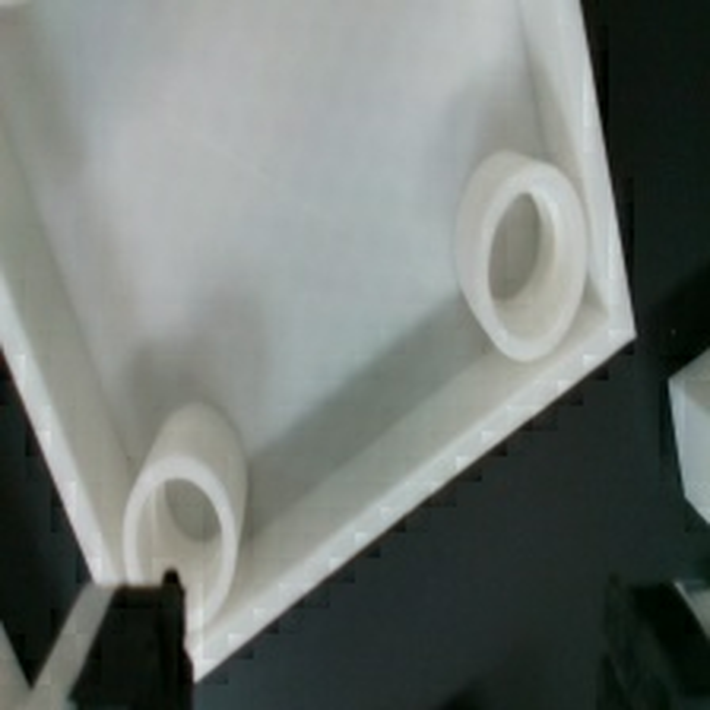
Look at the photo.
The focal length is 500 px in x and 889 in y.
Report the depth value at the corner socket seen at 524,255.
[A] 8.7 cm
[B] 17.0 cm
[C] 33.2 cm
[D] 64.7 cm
[B] 17.0 cm
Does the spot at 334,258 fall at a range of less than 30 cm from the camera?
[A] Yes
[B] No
[A] Yes
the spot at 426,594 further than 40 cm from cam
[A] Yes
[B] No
[B] No
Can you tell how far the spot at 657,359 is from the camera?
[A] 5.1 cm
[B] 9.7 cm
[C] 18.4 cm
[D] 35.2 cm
[C] 18.4 cm
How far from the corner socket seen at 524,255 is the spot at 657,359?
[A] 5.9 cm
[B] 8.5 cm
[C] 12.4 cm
[A] 5.9 cm
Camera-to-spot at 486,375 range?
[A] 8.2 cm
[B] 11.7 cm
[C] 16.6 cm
[C] 16.6 cm
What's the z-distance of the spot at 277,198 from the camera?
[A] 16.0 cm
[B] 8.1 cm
[A] 16.0 cm
